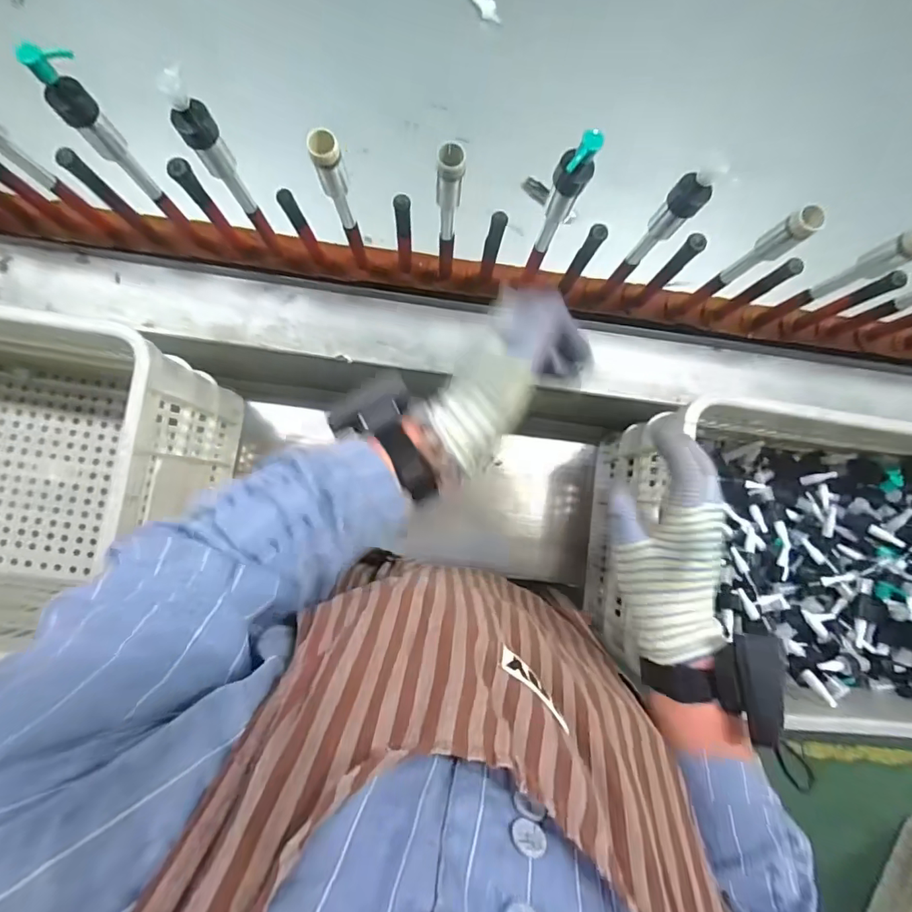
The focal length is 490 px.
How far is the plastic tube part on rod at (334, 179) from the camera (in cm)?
46.3
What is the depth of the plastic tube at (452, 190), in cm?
47.1
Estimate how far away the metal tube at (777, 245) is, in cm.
48.7
